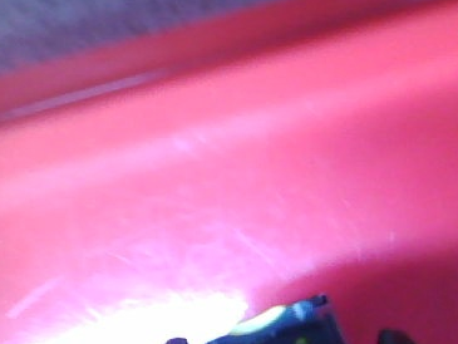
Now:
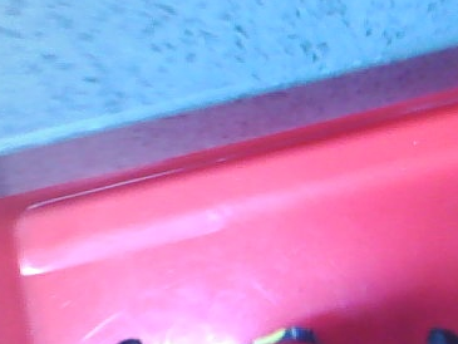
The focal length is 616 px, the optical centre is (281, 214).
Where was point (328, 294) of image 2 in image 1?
[341, 247]
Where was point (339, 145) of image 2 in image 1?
[353, 39]
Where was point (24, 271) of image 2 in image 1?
out of view
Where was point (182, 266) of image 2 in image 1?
[141, 214]
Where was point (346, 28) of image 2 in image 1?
out of view
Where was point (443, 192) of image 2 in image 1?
out of view
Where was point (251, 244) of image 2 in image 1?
[234, 181]
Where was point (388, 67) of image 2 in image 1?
out of view
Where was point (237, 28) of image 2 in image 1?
out of view
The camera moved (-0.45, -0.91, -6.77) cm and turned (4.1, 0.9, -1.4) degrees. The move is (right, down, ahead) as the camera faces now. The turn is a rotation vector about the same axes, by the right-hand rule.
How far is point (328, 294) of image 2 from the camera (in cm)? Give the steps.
Match in image 1: (341, 247)
Lens distortion: small
With the camera's turn undone = (341, 247) rotated by (-4.1, -0.9, 1.4) degrees = (330, 293)
Parallax in x = 330 - 328 = 2 px, too small to triangulate
Estimated depth ≈ 24.5 cm
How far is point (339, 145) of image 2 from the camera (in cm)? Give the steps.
Match in image 1: (353, 39)
Lens distortion: small
With the camera's turn undone = (353, 39) rotated by (-4.1, -0.9, 1.4) degrees = (346, 88)
Parallax in y = 88 - 145 = -57 px
Pixels from centre = 88 - 214 = -126 px
Depth = (focal length * move down - pixels from centre * move ahead) / parallax = (616 * (-0.91) - (-126) * (-6.77)) / (-57) = (-560.56 - 853.02) / (-57) = -1413.58 / (-57) = 24.8 cm
